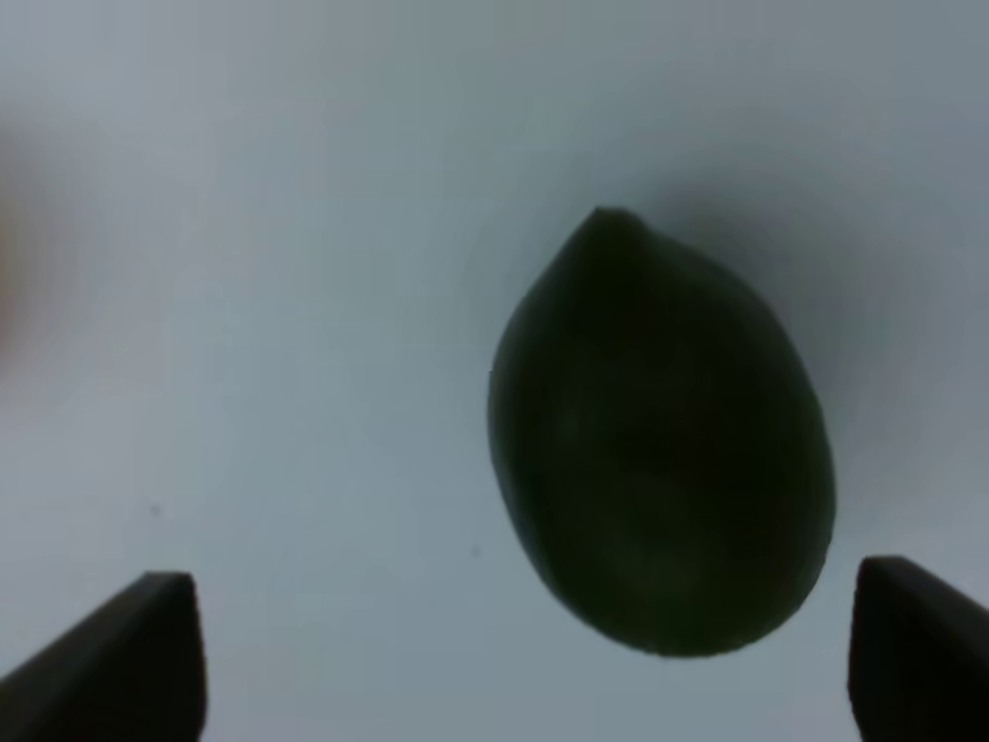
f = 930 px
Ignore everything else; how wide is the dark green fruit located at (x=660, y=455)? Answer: 6.9 cm.
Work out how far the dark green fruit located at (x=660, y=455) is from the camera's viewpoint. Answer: 14.6 cm.
